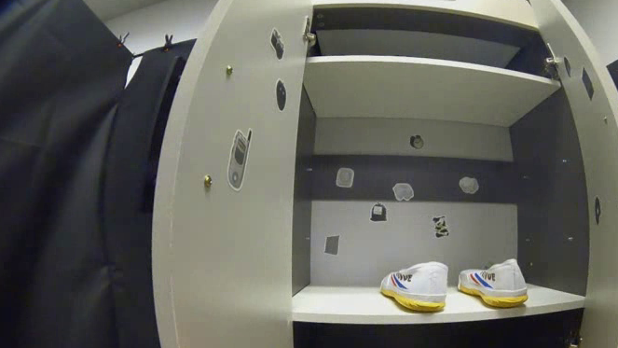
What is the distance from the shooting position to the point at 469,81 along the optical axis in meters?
0.50

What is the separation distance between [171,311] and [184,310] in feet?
0.04

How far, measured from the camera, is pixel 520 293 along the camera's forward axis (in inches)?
11.97

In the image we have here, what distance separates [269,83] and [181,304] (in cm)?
26.8

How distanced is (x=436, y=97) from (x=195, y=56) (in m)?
0.53

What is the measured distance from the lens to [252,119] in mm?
276

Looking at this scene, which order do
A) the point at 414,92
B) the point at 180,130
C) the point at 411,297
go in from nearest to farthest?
the point at 180,130 < the point at 411,297 < the point at 414,92

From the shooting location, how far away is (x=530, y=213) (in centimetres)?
53.2

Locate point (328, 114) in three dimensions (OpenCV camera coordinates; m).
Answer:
(0.043, -0.164, 0.705)

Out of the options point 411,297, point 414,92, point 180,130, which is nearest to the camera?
point 180,130

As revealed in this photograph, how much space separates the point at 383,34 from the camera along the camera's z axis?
24.30 inches

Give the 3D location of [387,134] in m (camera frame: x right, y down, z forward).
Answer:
(0.181, -0.109, 0.686)

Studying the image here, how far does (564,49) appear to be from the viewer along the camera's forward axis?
378 mm

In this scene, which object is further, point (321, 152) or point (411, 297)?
point (321, 152)

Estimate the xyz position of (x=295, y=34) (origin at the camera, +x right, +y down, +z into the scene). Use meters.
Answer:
(-0.028, -0.252, 0.425)

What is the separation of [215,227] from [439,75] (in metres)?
0.49

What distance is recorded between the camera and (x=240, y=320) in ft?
0.72

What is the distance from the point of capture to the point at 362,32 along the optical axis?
62.2 centimetres

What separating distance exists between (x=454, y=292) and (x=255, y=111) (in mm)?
484

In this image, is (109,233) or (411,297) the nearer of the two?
(411,297)

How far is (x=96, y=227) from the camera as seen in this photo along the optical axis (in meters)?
0.73

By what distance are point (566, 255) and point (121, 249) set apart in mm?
1147

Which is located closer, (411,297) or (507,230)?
(411,297)
